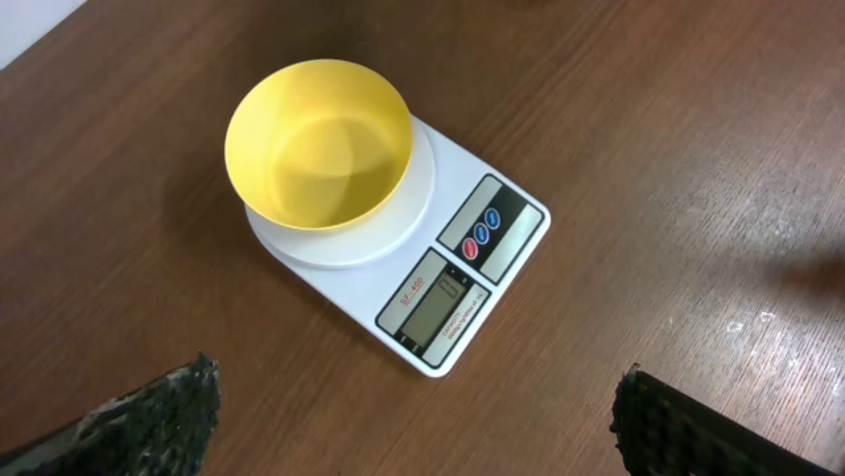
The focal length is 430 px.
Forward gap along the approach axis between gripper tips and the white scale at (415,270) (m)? approximately 0.197m
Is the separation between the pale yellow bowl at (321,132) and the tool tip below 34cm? yep
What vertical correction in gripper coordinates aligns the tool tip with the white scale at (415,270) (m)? down: 0.084m
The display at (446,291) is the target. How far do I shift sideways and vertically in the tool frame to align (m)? right: 0.017m / down: 0.098m
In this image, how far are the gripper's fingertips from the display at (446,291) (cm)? approximately 21.4cm
